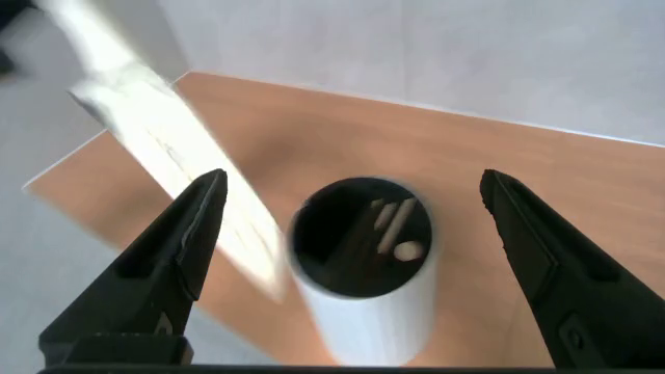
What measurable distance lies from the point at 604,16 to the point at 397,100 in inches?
15.01

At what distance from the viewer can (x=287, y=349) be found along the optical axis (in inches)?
18.22

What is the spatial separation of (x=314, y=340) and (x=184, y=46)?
3.363 feet

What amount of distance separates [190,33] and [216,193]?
3.647 ft

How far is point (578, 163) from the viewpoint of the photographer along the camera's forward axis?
0.58 meters

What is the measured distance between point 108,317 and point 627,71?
0.67 meters

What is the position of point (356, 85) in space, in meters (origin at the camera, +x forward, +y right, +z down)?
(0.803, 0.065, -0.241)

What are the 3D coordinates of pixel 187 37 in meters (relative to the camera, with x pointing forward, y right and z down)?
(1.062, -0.452, -0.473)

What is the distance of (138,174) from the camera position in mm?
854

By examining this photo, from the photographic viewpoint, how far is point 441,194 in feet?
1.96

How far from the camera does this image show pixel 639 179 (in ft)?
1.73

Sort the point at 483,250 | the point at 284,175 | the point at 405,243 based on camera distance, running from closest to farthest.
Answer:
the point at 405,243, the point at 483,250, the point at 284,175

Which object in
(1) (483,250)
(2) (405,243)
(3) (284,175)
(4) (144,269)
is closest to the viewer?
(4) (144,269)

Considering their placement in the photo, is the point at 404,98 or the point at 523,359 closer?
the point at 523,359

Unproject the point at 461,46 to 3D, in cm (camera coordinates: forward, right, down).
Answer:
(60.0, 23.7, -25.2)

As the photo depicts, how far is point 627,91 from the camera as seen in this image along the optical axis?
50.6cm

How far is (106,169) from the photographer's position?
0.91 m

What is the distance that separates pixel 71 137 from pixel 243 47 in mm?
535

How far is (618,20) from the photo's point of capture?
457 millimetres

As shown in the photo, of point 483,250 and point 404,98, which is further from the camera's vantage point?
point 404,98

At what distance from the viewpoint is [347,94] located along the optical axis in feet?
2.74

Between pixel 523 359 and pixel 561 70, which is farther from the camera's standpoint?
pixel 561 70

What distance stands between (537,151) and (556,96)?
10.3cm
